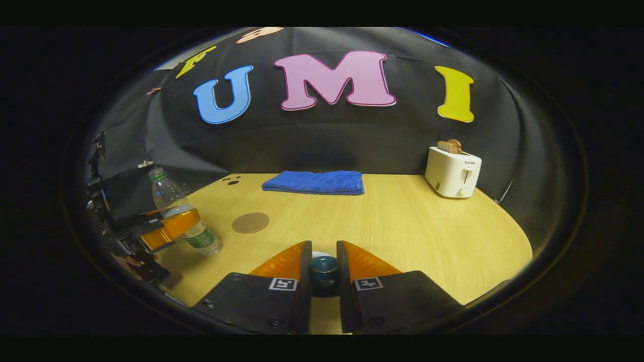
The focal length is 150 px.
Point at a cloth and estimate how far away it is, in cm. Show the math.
Pixel: (314, 182)
Opposite edges: (263, 183), (363, 183)
Span in pixels = 363 − 263 = 100 px
Real span ≈ 33.4 cm
Depth = focal length × real span / span in pixels = 150 × 33.4 / 100 = 50.1 cm
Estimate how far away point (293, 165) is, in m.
0.595
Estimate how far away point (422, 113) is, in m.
0.346
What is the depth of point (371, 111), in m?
0.392
